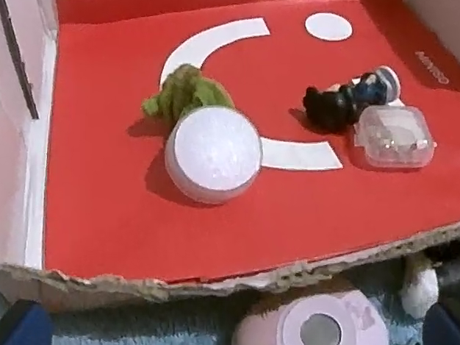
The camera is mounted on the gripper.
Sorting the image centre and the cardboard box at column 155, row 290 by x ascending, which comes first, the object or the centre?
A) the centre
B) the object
B) the object

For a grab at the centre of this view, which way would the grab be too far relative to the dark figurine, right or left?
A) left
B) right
A) left

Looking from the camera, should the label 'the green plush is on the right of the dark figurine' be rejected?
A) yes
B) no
A) yes

